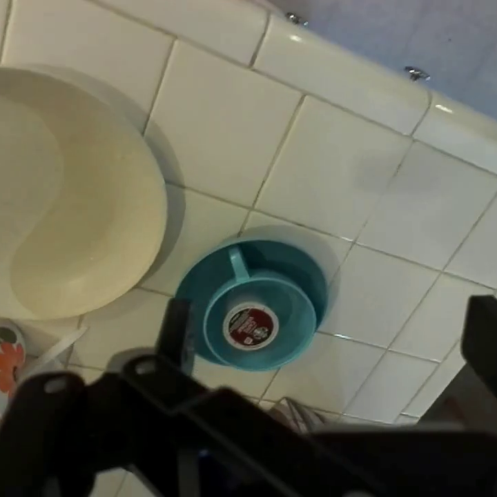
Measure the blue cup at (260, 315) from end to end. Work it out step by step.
Physical span ~ 9.9 cm
Endpoints: (211, 298), (313, 334)
Apparent span = sqrt((313 - 211)**2 + (334 - 298)**2) = 108 px
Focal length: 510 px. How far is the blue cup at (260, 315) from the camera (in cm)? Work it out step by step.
Depth = focal length * physical span / apparent span = 510 * 9.9 / 108 = 46.8 cm
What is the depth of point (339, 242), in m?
0.487
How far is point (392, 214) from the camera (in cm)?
48.0
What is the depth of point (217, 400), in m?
0.095
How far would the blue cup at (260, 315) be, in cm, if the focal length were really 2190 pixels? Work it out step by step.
Depth = focal length * physical span / apparent span = 2190 * 9.9 / 108 = 200.8 cm
